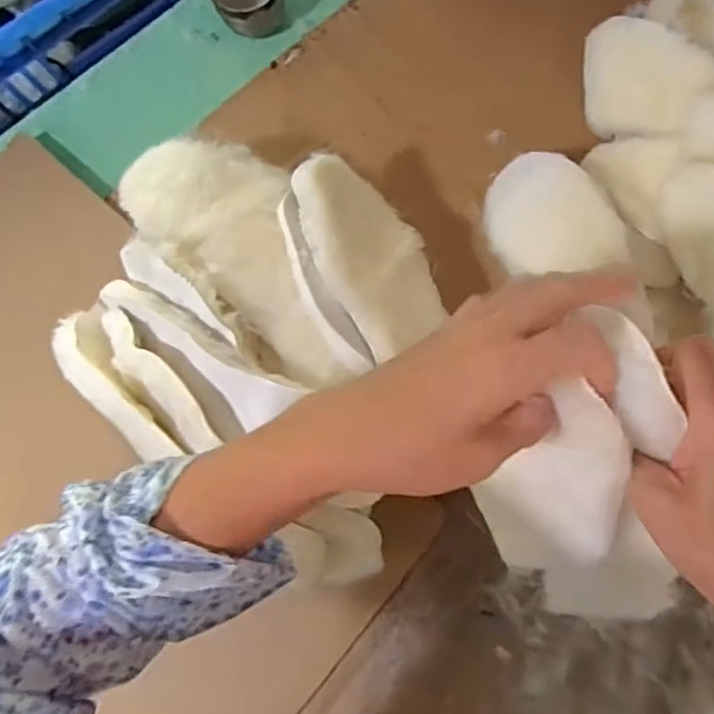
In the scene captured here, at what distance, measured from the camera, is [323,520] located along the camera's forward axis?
18.02 inches

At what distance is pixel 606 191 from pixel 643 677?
34.7cm

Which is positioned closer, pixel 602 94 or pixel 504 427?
pixel 504 427

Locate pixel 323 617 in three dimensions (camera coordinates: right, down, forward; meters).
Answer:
(-0.019, 0.184, 0.515)

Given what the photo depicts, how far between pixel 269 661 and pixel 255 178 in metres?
0.34

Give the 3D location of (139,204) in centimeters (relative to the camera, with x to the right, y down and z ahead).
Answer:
(-15.4, -11.3, 48.5)

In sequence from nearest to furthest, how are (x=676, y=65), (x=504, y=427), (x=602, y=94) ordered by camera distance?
(x=504, y=427)
(x=676, y=65)
(x=602, y=94)

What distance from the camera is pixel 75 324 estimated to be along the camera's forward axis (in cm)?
50.1

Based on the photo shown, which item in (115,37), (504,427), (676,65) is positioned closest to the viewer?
(504,427)

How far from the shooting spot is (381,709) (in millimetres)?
495

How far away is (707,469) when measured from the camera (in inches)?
10.39

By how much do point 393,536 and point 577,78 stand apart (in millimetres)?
415

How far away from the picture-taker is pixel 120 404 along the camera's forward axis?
0.46 meters

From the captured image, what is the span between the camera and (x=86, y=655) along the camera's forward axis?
0.31 meters

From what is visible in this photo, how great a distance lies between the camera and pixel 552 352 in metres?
0.26

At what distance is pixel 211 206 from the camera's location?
0.47 metres

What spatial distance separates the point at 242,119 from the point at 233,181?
0.14 m

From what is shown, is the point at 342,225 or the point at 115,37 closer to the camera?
the point at 342,225

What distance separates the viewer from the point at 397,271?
47.0 cm

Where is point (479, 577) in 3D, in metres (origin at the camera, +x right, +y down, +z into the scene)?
(0.093, 0.158, 0.494)

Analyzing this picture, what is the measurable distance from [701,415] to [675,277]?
21.7cm

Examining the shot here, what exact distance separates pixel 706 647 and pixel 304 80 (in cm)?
55.5
